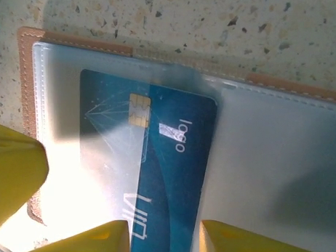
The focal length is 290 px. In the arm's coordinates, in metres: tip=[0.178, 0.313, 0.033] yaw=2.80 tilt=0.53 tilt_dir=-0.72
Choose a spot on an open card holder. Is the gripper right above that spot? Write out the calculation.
Open card holder: at (56, 49)
Where the gripper would land: (183, 212)
Offset right in the image ≈ -0.061 m
Offset up in the image ≈ 0.059 m
Image right, in the arm's axes = (cos(yaw), sin(yaw)) = (cos(2.80), sin(2.80)) = (-0.942, 0.335)
Image up, in the arm's axes = (-sin(yaw), cos(yaw)) = (-0.335, -0.942)
Move = offset right × image right + offset up × image up = -0.061 × (-0.942, 0.335) + 0.059 × (-0.335, -0.942) = (0.038, -0.076) m
New position = tip + move = (0.178, 0.313) + (0.038, -0.076) = (0.216, 0.237) m
Length of the move = √(0.038² + (-0.076)²) = 0.085 m
Lined up (within 0.02 m)? 0.085 ≥ 0.02, so no
